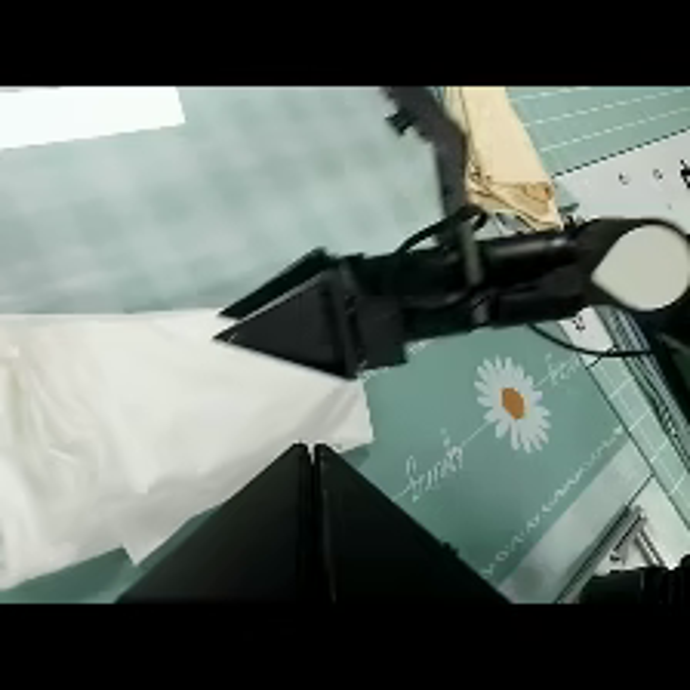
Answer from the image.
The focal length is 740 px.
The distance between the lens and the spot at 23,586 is 48.7 centimetres.
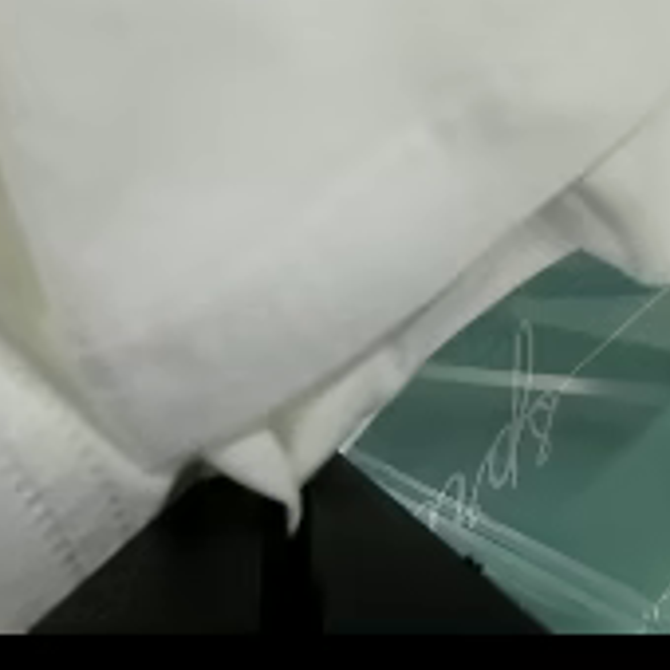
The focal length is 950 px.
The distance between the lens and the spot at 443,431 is 23.4 centimetres.
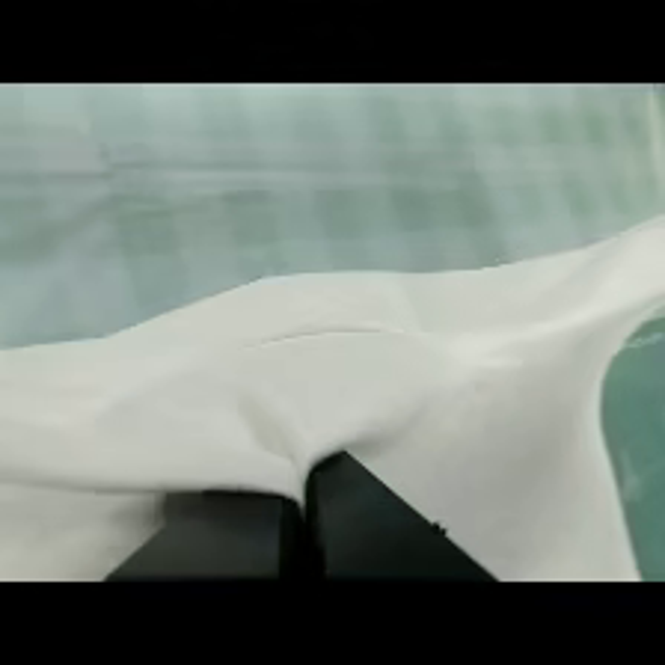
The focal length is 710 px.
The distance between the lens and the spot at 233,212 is 48.6 centimetres.
